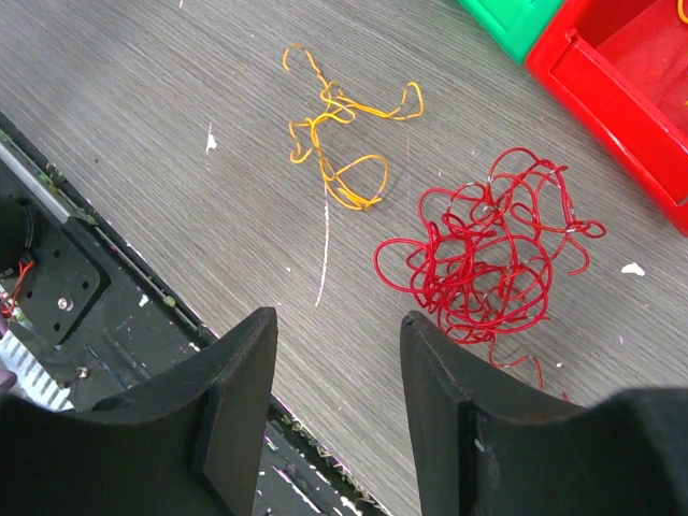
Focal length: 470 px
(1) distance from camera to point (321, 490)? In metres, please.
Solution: 0.280m
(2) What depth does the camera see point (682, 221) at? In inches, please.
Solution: 8.3in
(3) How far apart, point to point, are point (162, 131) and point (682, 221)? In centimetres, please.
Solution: 33.5cm
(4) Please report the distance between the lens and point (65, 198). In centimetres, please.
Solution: 37.9cm
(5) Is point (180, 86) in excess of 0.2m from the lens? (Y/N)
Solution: Y
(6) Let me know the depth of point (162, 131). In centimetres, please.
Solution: 35.3cm
